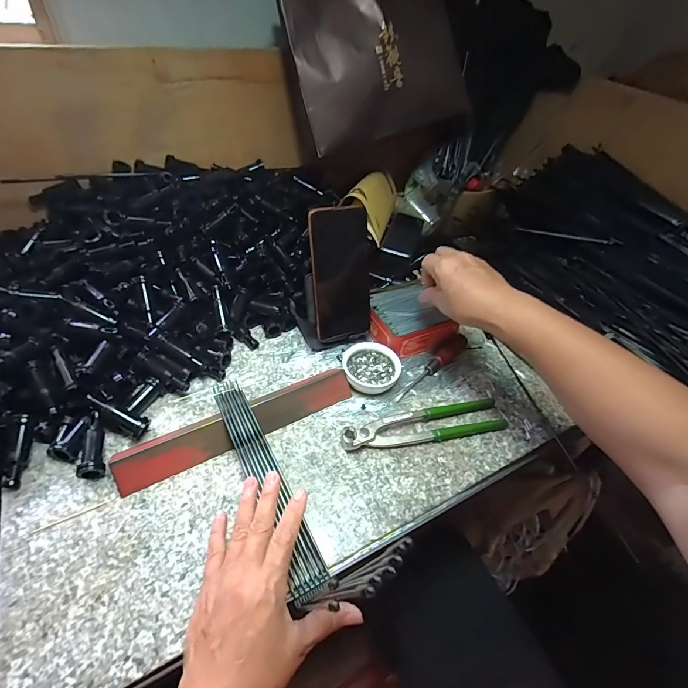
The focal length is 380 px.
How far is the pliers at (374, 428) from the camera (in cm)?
44.6
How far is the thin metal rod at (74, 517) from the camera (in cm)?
34.9
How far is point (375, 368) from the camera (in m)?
0.48
